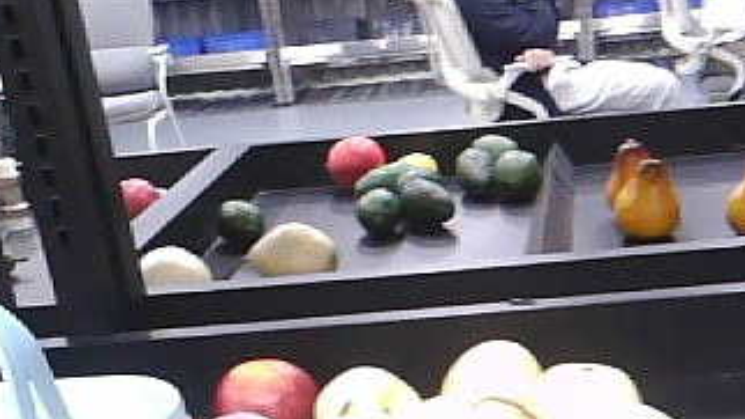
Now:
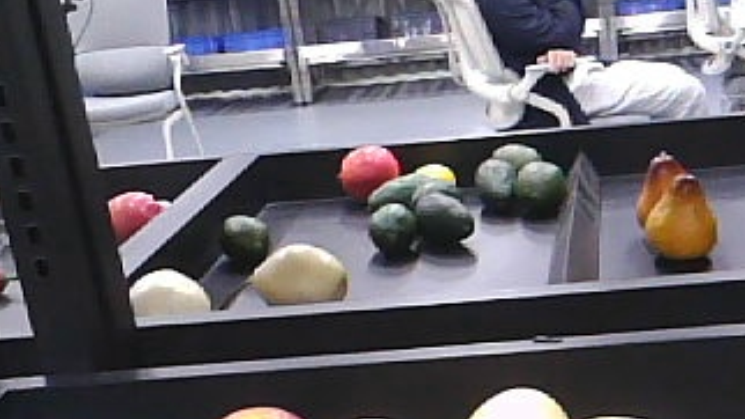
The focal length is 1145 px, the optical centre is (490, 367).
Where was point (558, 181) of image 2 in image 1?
[534, 169]
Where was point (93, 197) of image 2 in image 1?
[108, 176]
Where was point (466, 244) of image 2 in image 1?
[447, 226]
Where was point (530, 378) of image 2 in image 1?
[507, 332]
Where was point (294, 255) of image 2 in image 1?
[289, 233]
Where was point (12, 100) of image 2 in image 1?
[37, 85]
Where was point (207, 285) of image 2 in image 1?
[208, 261]
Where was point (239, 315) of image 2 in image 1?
[240, 284]
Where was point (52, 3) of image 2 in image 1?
out of view
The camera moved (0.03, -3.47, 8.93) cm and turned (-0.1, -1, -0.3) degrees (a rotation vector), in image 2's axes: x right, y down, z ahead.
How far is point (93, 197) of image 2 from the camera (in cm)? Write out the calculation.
Same point in image 1: (108, 176)
Lens distortion: small
With the camera's turn undone = (108, 176) rotated by (0.1, 1, 0.3) degrees = (131, 173)
Shift in x = 131 − 93 = 38 px
Pixels from centre = 131 − 490 = -359 px
Depth = (focal length × move right − pixels from centre × move ahead) / shift = (1145 × 0.03 − (-359) × 8.93) / 38 = (34.35 − (-3205.87)) / 38 = 3240.22 / 38 = 85.3 cm
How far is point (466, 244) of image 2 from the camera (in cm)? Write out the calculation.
Same point in image 1: (447, 226)
Lens distortion: small
With the camera's turn undone = (447, 226) rotated by (0.1, 1, 0.3) degrees = (468, 224)
Shift in y = 224 − 244 = -20 px
Pixels from centre = 224 − 367 = -143 px
Depth = (focal length × move down − pixels from centre × move ahead) / shift = (1145 × (-3.47) − (-143) × 8.93) / (-20) = (-3973.15 − (-1276.99)) / (-20) = -2696.16 / (-20) = 134.8 cm
